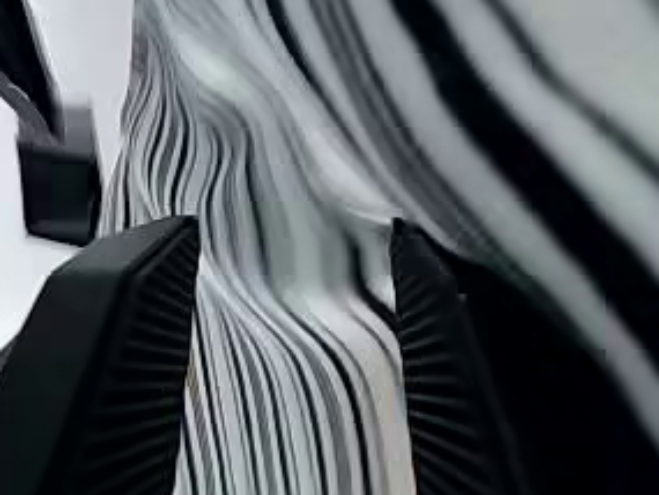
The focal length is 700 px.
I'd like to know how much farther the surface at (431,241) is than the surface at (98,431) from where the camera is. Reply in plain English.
With the surface at (98,431) set to zero depth, the surface at (431,241) sits at 2.8 centimeters.
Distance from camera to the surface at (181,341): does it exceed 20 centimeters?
no
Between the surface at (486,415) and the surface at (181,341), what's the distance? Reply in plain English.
The 3D distance between the surface at (486,415) and the surface at (181,341) comes to 4.0 centimeters.
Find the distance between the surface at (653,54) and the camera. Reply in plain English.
The depth at the surface at (653,54) is 7.2 centimeters.
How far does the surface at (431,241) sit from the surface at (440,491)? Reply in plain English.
The surface at (431,241) lies at a distance from the surface at (440,491) of about 2.9 centimeters.
